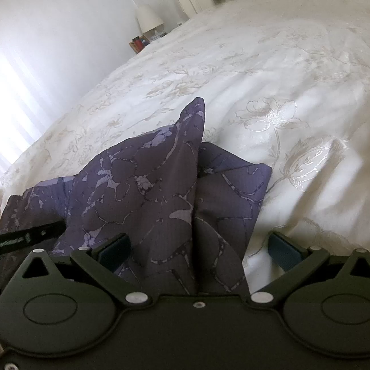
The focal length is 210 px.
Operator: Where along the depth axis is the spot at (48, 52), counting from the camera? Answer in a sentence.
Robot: Measured from the camera, the spot at (48, 52) is 1088 mm away.
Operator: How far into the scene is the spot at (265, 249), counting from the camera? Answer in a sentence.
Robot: Measured from the camera, the spot at (265, 249) is 129 mm away.
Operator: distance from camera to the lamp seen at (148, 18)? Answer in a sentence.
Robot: The camera is separated from the lamp seen at (148, 18) by 1301 mm.
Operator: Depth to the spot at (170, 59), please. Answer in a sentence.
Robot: The depth at the spot at (170, 59) is 572 mm.
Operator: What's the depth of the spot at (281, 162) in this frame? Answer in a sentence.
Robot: In this image, the depth of the spot at (281, 162) is roughly 163 mm.
